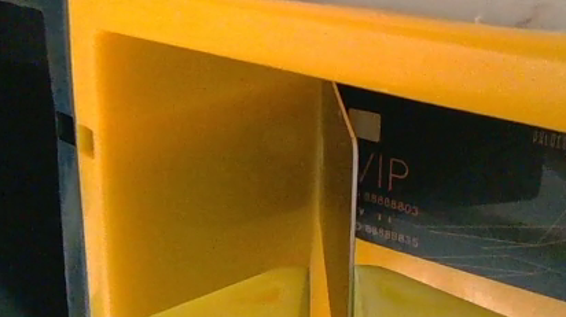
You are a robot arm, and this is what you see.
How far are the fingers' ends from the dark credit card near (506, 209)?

0.062 metres

